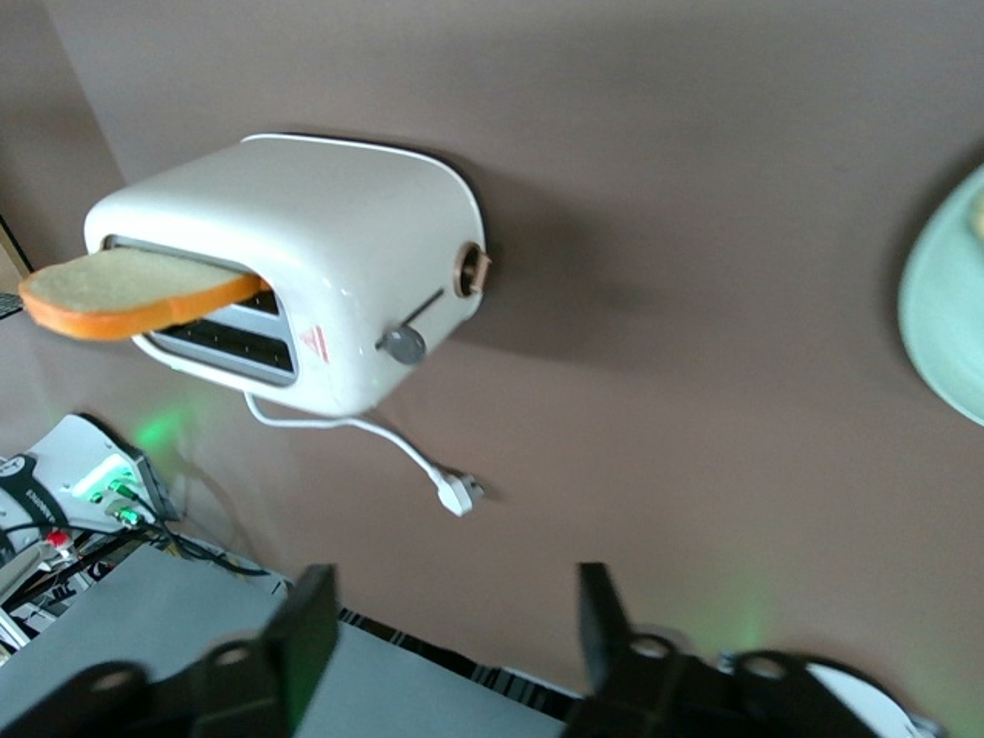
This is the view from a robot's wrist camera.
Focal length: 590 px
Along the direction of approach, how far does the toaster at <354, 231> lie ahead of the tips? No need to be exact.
19 centimetres
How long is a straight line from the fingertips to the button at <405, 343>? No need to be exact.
19 centimetres
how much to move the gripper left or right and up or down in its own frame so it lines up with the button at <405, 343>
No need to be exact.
Left 4 centimetres and up 5 centimetres
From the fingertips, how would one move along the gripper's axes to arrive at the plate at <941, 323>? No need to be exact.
Right 26 centimetres, up 6 centimetres and forward 19 centimetres
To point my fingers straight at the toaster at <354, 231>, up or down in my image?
Up
